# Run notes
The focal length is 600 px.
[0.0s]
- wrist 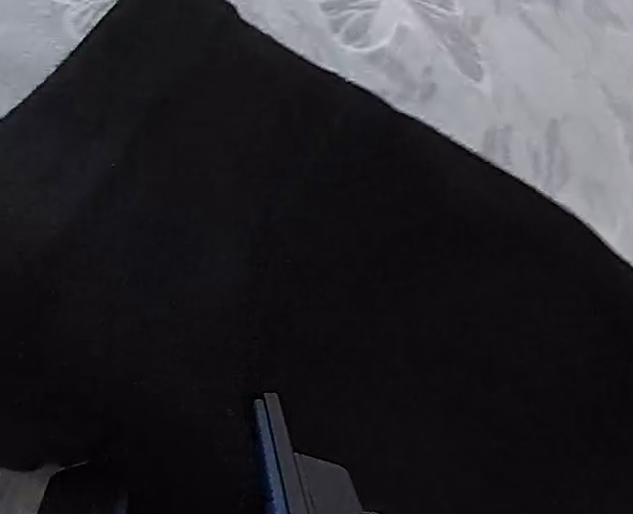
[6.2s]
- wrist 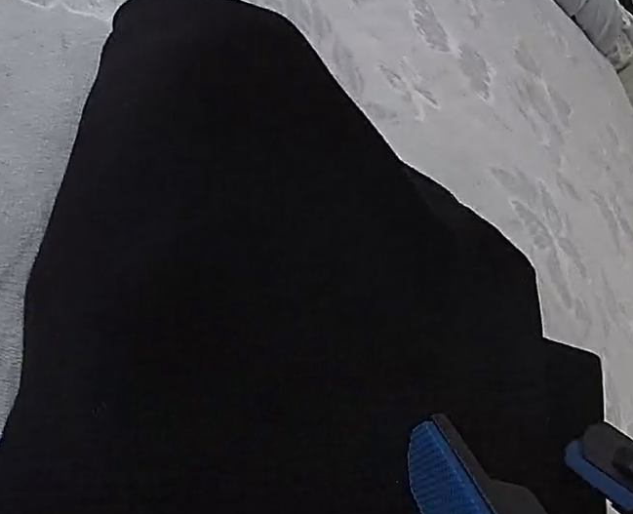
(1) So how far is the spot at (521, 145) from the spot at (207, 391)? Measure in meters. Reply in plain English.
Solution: Straight line: 0.472 meters.
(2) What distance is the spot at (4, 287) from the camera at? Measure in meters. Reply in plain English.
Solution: It's 0.180 meters away.
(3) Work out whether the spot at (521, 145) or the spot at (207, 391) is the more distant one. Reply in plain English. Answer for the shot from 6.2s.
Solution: The spot at (521, 145) is deeper.
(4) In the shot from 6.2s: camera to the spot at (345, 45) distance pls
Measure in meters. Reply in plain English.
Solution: Estimated at 0.409 meters.
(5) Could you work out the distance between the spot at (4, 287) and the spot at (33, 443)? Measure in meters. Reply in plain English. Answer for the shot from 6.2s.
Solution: Close to 0.059 meters.
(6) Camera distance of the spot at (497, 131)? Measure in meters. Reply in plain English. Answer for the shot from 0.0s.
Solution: Somewhere near 0.288 meters.
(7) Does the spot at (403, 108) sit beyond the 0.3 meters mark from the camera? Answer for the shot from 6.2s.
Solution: yep
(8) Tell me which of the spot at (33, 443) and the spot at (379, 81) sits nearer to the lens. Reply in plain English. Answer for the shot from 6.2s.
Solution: The spot at (33, 443) is nearer the lens.
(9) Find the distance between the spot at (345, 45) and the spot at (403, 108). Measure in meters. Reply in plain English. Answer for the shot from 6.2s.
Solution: That's roughly 0.060 meters.
